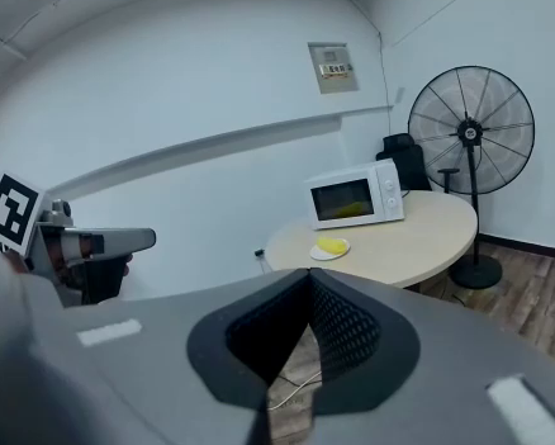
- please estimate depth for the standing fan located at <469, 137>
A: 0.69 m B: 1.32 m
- A: 0.69 m
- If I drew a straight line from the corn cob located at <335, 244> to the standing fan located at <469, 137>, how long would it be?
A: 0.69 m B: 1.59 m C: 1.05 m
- C: 1.05 m
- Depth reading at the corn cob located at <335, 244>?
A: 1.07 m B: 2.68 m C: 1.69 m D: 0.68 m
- D: 0.68 m
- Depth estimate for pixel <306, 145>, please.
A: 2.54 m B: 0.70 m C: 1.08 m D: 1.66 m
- D: 1.66 m
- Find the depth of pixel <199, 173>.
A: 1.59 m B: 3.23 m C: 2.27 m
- A: 1.59 m
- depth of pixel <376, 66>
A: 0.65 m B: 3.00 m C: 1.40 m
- C: 1.40 m
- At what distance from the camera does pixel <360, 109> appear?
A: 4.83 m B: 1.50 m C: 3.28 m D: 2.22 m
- B: 1.50 m
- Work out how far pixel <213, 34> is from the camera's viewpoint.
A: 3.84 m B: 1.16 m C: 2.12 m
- B: 1.16 m
